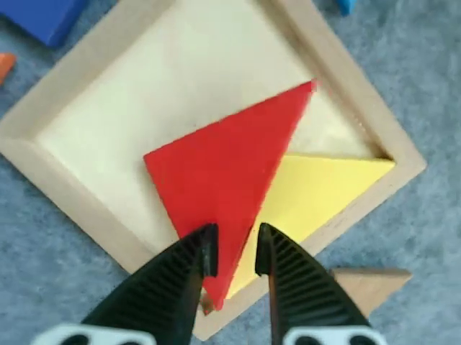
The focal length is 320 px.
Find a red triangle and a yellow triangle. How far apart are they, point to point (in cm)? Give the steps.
Red triangle: at (212, 176), depth ≈ 11.8 cm
Yellow triangle: at (312, 188), depth ≈ 12.9 cm
Gap in the image plane ≈ 4.0 cm
Depth gap = 12.9 - 11.8 = 1.1 cm
Total distance = sqrt(gap in the image plane^2 + depth gap^2) = sqrt(4.0^2 + 1.1^2) = 4.1 cm
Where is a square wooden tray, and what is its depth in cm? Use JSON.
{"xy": [53, 136], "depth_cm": 12.5}
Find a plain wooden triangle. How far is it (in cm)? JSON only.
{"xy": [369, 287], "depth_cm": 14.0}
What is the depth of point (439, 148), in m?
0.140
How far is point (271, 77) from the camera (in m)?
0.126
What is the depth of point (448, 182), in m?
0.143
